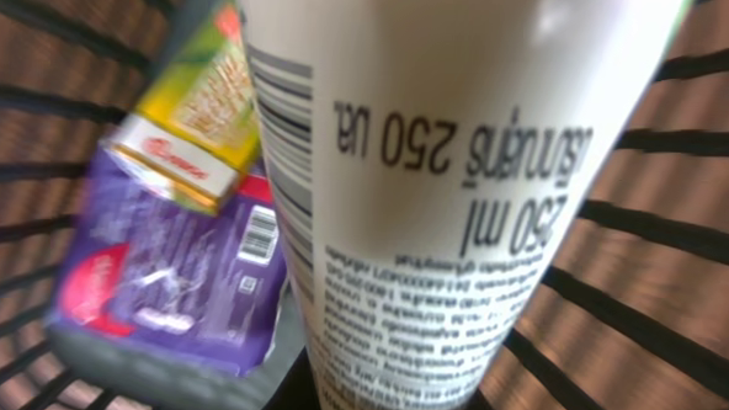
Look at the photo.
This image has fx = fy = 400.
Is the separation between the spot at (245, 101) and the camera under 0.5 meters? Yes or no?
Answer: yes
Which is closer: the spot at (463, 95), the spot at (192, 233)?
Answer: the spot at (463, 95)
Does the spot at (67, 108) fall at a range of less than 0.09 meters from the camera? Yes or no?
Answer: no
